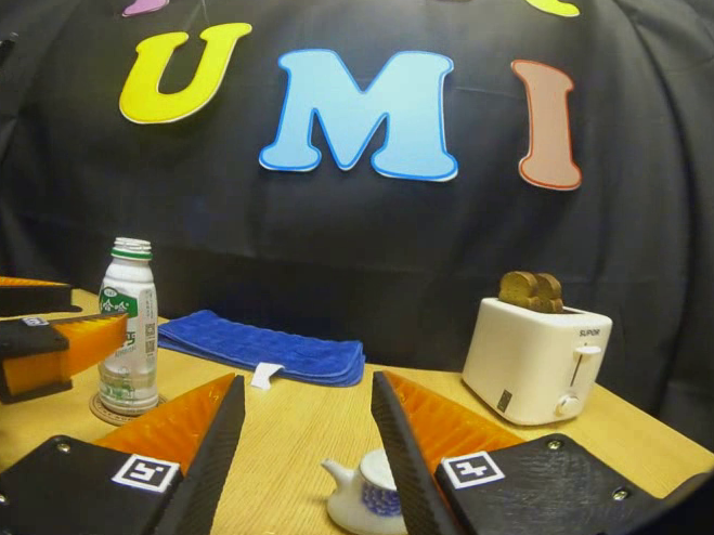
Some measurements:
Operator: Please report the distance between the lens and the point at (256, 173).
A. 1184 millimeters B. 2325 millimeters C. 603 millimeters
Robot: C.
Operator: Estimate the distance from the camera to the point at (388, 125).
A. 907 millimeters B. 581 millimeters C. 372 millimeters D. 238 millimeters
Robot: B.
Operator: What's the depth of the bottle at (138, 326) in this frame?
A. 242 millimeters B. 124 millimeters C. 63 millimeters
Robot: A.
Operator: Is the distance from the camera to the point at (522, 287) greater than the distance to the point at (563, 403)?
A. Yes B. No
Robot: A.
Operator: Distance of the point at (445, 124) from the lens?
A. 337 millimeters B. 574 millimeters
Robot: B.
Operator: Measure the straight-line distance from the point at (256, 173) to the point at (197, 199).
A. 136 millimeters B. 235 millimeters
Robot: A.
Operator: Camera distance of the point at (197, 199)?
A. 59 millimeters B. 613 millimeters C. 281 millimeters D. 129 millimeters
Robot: B.
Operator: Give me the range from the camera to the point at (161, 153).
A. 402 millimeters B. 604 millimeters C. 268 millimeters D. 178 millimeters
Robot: B.
